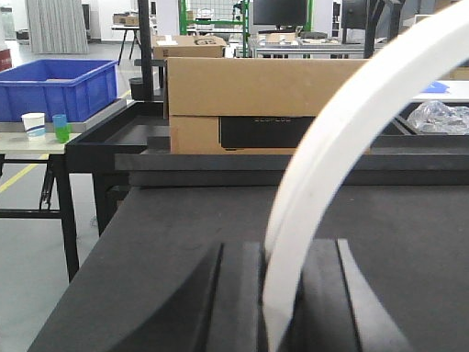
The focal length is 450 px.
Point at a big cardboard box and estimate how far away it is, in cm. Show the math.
Location: (230, 106)
Edge pixels: (266, 59), (266, 153)
Span in pixels = 153 - 59 = 94 px
Actual span ≈ 20.4 cm
Distance = focal length * actual span / span in pixels = 450 * 20.4 / 94 = 97.7 cm
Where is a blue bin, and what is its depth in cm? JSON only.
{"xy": [72, 87], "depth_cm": 143.6}
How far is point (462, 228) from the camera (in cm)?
84.5
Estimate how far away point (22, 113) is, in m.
1.419
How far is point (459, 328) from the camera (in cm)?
58.9
